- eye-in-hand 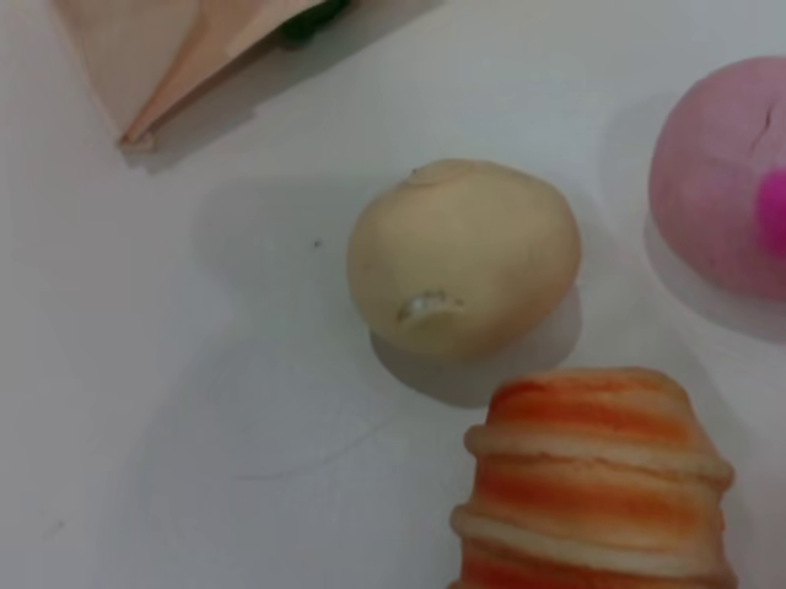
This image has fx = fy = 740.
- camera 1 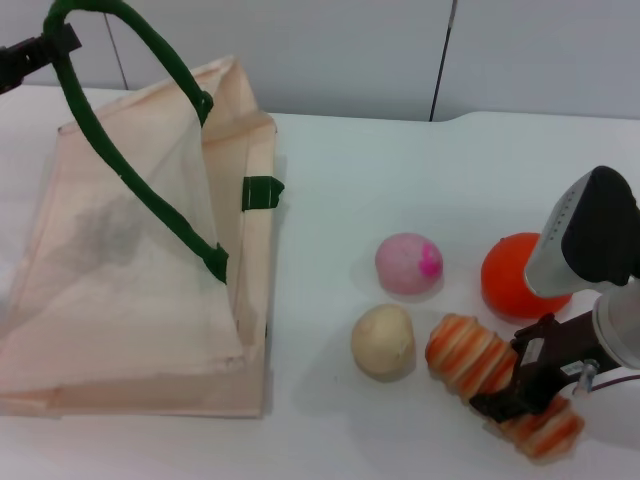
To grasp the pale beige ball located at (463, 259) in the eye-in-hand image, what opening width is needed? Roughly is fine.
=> 6 cm
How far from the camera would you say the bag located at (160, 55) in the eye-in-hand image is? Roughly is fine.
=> 25 cm
